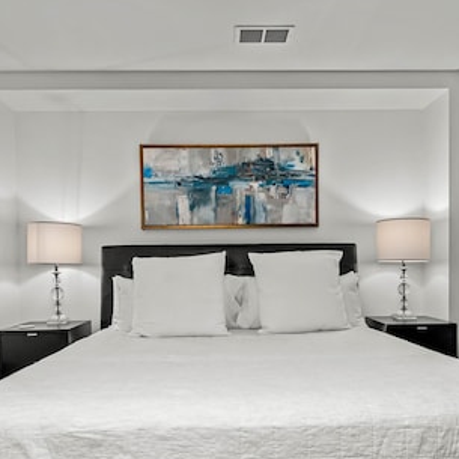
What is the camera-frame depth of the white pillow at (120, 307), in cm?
322.1
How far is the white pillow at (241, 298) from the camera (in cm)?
318.2
